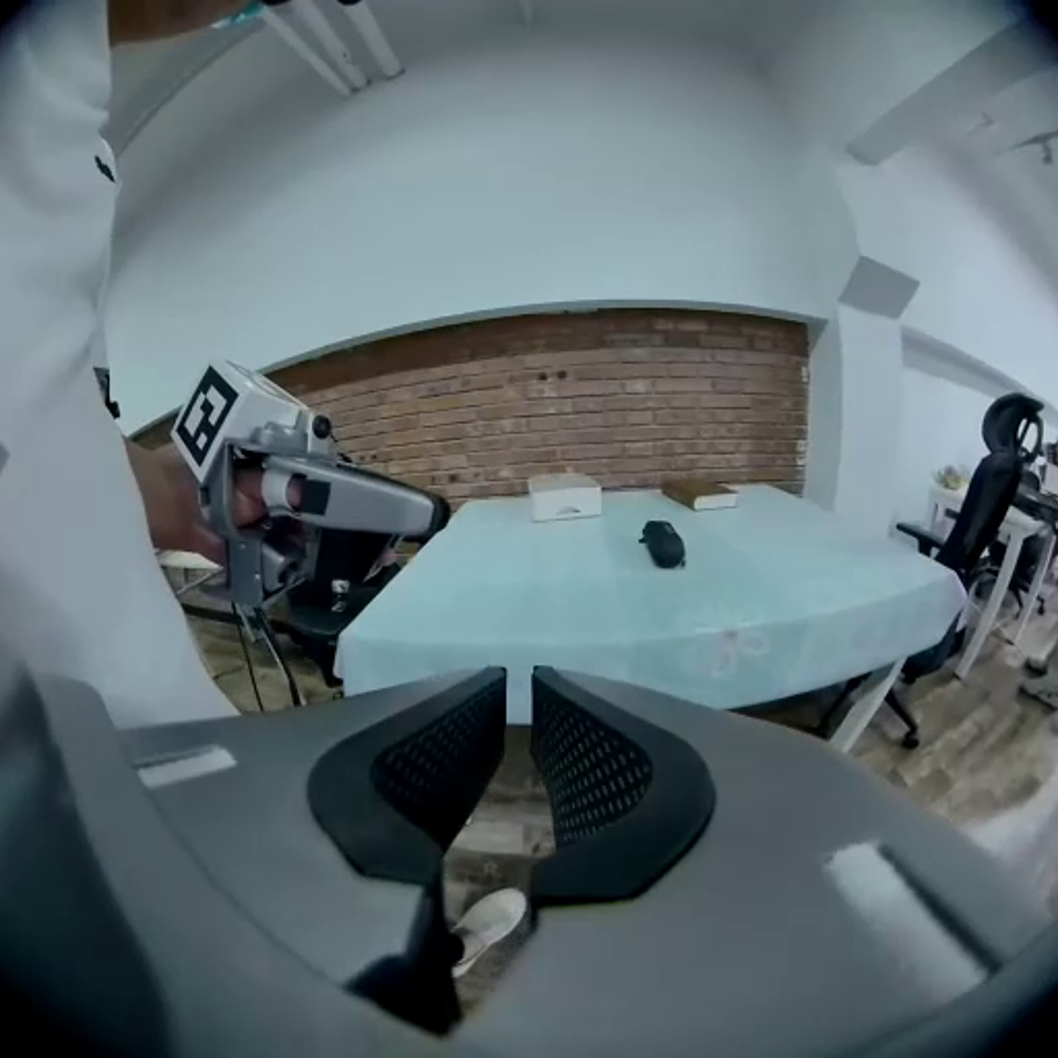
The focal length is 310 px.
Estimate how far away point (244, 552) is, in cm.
16.2
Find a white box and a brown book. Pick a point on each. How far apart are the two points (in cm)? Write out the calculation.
White box: pixel (561, 496), depth: about 86.4 cm
Brown book: pixel (699, 494), depth: about 85.1 cm
Offset in the image plane: about 41.6 cm
Depth offset = 86.4 - 85.1 = 1.3 cm
Straight-line distance = sqrt(offset in the image plane^2 + depth offset^2) = sqrt(41.6^2 + 1.3^2) = 41.6 cm
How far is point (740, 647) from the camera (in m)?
0.38
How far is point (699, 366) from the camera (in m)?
1.02
